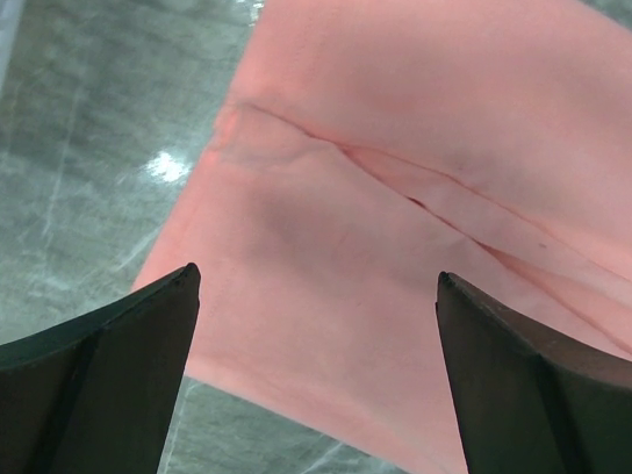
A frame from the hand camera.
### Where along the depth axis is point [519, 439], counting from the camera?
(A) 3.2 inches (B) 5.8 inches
(A) 3.2 inches

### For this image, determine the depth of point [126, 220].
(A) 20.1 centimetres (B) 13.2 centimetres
(A) 20.1 centimetres

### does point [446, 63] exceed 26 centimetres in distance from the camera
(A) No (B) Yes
(A) No

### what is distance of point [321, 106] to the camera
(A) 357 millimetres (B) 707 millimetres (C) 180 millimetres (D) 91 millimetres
(C) 180 millimetres

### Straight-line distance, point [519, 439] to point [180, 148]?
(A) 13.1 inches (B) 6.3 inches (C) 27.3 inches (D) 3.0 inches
(B) 6.3 inches

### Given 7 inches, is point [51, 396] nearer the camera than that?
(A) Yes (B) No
(A) Yes

